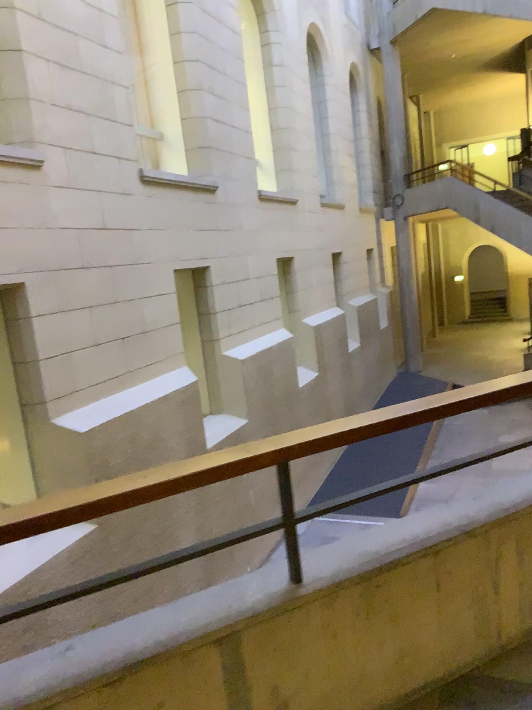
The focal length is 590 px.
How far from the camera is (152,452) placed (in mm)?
1650

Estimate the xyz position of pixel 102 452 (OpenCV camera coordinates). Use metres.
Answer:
(-0.44, 0.28, 1.58)

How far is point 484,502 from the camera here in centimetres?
213

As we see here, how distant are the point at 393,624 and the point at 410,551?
9.0 inches

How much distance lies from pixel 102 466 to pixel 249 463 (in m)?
0.40

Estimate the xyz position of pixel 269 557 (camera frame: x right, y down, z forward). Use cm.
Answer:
(1, 65, 183)

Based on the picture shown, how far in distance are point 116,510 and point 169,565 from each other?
255 mm

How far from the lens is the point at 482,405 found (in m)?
1.98

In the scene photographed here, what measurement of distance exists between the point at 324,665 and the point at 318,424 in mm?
713

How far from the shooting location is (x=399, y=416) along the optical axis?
1.87 m

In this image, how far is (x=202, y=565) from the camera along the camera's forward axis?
174 centimetres

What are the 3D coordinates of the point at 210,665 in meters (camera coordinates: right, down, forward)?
(-0.15, 0.86, 1.60)

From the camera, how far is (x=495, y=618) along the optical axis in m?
2.06

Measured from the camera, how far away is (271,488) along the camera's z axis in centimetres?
172

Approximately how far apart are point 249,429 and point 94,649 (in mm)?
729

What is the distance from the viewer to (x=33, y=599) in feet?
4.78

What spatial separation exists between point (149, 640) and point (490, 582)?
1.18 m

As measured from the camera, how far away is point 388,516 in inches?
79.9
